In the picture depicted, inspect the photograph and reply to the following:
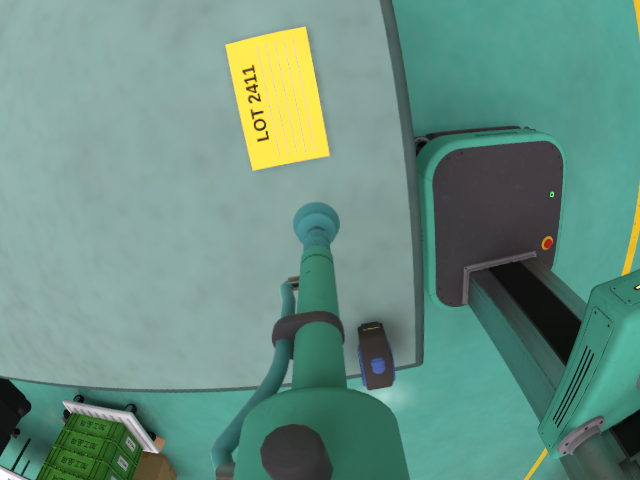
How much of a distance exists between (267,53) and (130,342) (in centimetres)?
41.7

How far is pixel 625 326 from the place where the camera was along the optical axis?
0.24 metres

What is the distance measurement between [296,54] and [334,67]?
3.7 centimetres

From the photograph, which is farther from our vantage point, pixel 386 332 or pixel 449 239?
pixel 449 239

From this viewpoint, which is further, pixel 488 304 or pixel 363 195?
pixel 488 304

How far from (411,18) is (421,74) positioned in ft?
0.63

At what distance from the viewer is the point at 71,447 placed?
1.23 m

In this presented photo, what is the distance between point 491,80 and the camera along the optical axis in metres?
0.93

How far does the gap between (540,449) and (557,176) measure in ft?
8.81

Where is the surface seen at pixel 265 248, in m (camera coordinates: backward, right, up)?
(-0.349, -0.058, -0.009)

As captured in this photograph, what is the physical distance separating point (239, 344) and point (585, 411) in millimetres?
492

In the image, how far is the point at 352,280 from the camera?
0.37m

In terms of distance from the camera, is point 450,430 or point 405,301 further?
point 450,430

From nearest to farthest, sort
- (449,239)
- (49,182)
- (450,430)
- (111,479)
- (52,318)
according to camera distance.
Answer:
1. (49,182)
2. (52,318)
3. (449,239)
4. (111,479)
5. (450,430)

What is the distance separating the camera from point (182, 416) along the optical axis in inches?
62.82

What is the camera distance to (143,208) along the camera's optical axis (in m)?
0.33

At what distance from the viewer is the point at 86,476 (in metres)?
1.08

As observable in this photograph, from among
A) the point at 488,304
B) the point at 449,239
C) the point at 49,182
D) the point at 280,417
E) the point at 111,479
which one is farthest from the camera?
the point at 111,479

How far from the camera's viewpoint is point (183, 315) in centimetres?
38.5

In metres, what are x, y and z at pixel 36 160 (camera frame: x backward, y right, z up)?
(-0.294, -0.354, 0.099)

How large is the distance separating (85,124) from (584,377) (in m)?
0.69

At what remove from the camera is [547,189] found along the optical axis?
2.681 ft

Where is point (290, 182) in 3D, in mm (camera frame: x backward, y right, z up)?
(-320, -29, 57)
